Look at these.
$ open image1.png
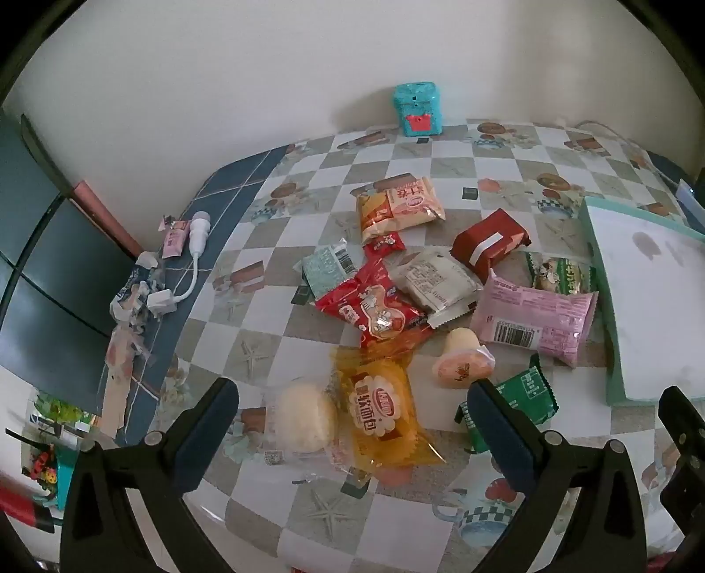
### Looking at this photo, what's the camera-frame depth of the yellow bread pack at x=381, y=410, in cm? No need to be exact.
around 17 centimeters

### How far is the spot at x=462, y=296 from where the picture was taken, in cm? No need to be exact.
around 22 centimeters

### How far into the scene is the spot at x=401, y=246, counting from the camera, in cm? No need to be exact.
around 28 centimeters

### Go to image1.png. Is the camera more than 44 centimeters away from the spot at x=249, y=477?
no

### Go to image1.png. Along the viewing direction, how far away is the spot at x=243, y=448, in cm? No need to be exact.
around 23 centimeters

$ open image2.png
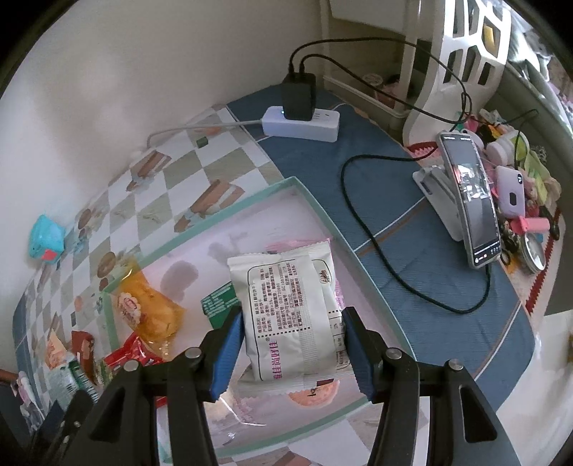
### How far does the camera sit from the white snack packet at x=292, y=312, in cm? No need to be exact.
around 11 centimeters

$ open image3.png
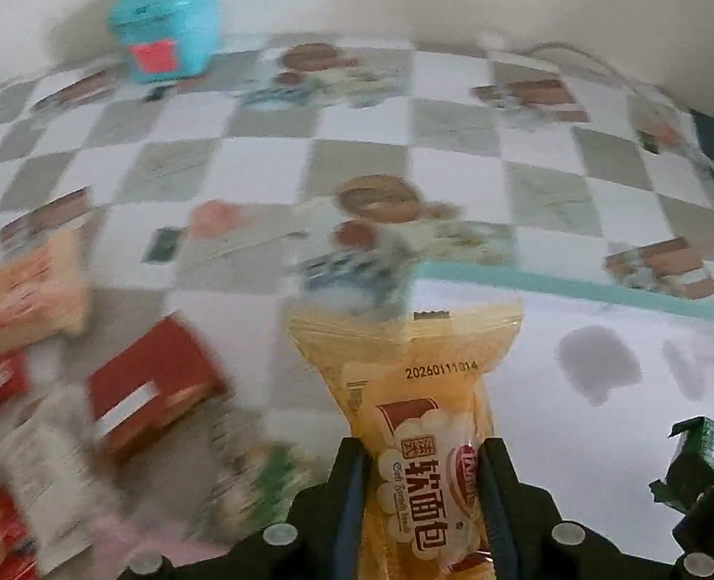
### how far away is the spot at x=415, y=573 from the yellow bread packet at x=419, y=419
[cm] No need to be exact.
around 4 centimeters

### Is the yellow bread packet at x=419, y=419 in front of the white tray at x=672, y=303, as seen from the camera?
yes

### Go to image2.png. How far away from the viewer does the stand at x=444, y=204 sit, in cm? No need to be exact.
around 23 centimeters

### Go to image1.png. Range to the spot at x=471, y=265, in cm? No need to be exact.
around 24 centimeters

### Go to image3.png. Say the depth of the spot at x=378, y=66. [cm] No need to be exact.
around 34 centimeters

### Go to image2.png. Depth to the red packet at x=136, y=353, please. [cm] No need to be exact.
around 17 centimeters

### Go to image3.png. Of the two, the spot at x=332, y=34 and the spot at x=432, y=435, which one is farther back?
the spot at x=332, y=34

